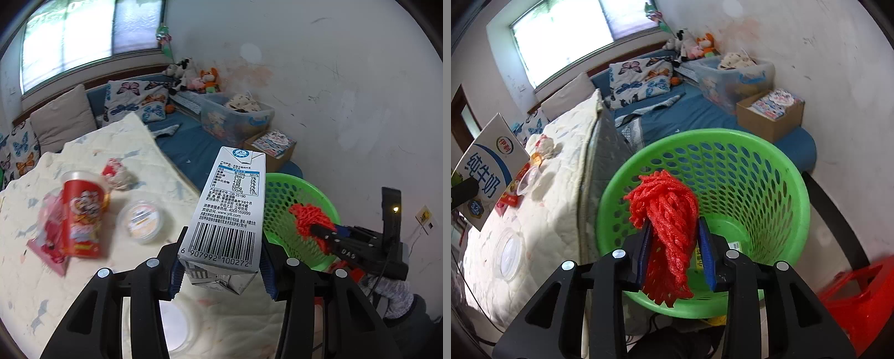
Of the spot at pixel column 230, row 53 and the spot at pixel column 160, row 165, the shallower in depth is the spot at pixel column 160, row 165.
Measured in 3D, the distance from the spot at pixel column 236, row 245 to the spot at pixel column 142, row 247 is 19 centimeters.
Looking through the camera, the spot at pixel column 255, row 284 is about 20 centimeters away.
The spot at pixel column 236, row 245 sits 8 centimeters from the camera.
